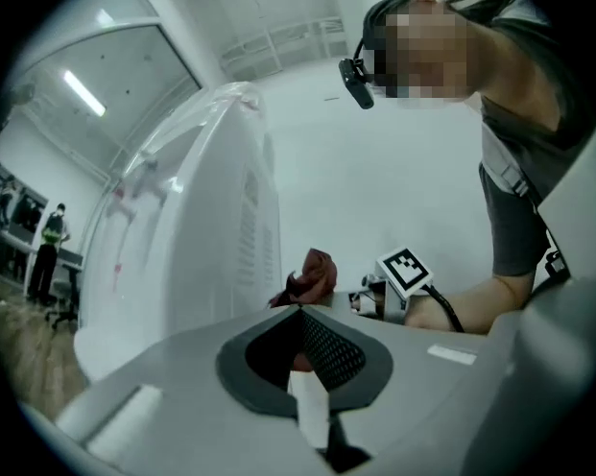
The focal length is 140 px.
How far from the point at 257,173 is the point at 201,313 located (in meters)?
0.262

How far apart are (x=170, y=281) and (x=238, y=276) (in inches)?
3.74

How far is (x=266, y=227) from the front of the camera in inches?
11.56

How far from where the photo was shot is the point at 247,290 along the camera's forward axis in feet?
0.606

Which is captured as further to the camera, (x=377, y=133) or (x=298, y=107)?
(x=298, y=107)

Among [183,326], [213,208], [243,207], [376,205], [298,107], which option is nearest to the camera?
[183,326]

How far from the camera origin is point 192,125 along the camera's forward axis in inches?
6.31

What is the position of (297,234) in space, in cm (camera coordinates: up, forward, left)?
(0.9, 37.1, 0.2)

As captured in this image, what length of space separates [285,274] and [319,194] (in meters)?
0.239

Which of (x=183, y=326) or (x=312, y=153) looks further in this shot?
(x=312, y=153)

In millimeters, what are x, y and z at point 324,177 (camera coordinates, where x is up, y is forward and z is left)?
(186, 418, -81)

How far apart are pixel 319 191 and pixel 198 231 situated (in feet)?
1.150

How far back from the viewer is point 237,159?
0.195 m

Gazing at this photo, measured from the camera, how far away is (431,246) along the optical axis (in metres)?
0.281

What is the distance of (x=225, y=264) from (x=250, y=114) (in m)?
0.465

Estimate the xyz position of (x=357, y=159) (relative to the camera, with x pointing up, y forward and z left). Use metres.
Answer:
(0.253, 0.413, -0.190)

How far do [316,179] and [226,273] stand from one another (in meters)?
0.372

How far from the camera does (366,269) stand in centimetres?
30.5

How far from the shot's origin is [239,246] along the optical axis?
0.184m

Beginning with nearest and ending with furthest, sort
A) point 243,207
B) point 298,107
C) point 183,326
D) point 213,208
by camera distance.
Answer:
1. point 183,326
2. point 213,208
3. point 243,207
4. point 298,107

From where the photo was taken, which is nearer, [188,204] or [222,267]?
[188,204]

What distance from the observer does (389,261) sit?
0.170m

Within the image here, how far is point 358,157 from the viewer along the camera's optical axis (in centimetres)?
41.4
